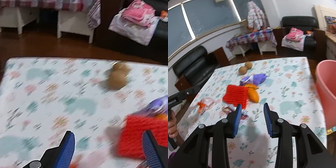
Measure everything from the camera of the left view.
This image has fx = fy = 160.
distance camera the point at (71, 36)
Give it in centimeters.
Maybe 174.5cm.
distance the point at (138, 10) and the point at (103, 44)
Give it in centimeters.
Estimated: 46.7cm.
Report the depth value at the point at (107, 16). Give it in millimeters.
The point at (107, 16) sits about 1342mm away.
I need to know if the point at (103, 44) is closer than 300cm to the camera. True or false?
true
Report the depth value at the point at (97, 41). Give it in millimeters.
Roughly 1523mm from the viewpoint.
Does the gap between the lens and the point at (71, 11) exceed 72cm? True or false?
true
